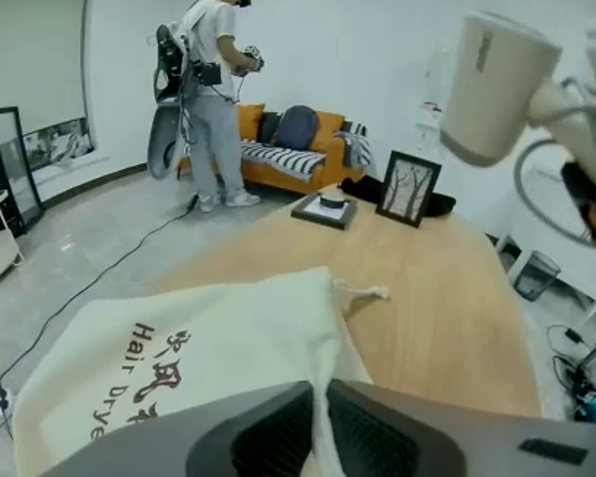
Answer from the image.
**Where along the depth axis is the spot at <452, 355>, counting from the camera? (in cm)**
Around 18.1 cm

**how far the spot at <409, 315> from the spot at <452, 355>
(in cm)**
Around 6.7 cm

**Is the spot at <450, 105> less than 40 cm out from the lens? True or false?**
True

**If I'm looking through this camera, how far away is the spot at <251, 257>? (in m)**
Around 0.308 m

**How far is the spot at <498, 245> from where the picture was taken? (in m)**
Around 1.373 m

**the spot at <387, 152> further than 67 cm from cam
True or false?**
True

